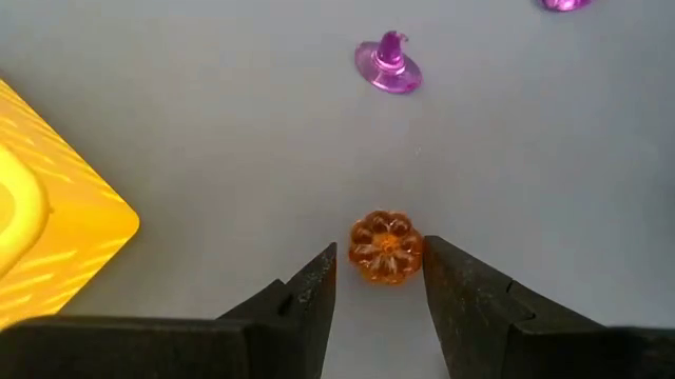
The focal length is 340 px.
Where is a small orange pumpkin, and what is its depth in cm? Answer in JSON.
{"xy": [386, 247], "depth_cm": 10.7}
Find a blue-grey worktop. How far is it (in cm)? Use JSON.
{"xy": [211, 126], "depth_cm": 11.7}
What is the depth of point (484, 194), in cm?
11.3
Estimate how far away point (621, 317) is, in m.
0.108
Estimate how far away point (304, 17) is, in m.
0.121
